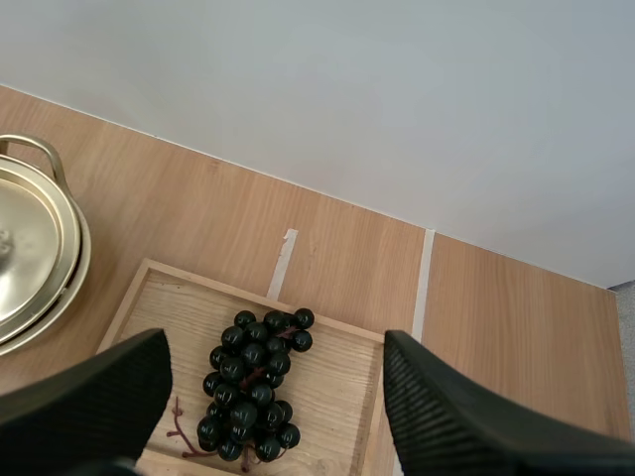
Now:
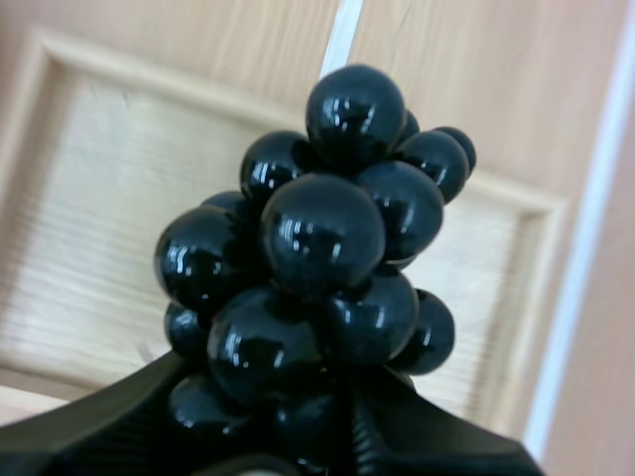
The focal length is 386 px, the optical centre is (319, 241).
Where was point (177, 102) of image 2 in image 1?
[203, 289]
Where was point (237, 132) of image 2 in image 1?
[232, 302]
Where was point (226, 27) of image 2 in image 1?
[228, 254]
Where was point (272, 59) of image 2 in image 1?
[250, 269]
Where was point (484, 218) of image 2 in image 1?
[357, 347]
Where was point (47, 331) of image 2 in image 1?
hidden
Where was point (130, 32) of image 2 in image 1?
[181, 256]
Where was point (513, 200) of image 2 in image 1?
[368, 337]
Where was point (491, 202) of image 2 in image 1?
[360, 339]
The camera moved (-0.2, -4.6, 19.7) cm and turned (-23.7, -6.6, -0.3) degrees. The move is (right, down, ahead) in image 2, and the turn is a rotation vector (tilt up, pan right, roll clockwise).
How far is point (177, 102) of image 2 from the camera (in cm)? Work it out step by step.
Match in image 1: (203, 289)
Lens distortion: small
With the camera's turn undone = (203, 289) rotated by (23.7, 6.6, 0.3) degrees = (248, 126)
Shift in x = 248 - 177 = 71 px
Pixels from centre = 248 - 319 = -71 px
Depth = (focal length * move right - pixels from centre * move ahead) / shift = (386 * (-0.2) - (-71) * 19.7) / 71 = (-77.2 - (-1398.7)) / 71 = 1321.5 / 71 = 18.6 cm
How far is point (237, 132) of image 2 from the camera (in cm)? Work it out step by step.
Match in image 1: (232, 302)
Lens distortion: small
With the camera's turn undone = (232, 302) rotated by (23.7, 6.6, 0.3) degrees = (277, 139)
Shift in x = 277 - 237 = 40 px
Pixels from centre = 277 - 319 = -42 px
Depth = (focal length * move right - pixels from centre * move ahead) / shift = (386 * (-0.2) - (-42) * 19.7) / 40 = (-77.2 - (-827.4)) / 40 = 750.2 / 40 = 18.8 cm
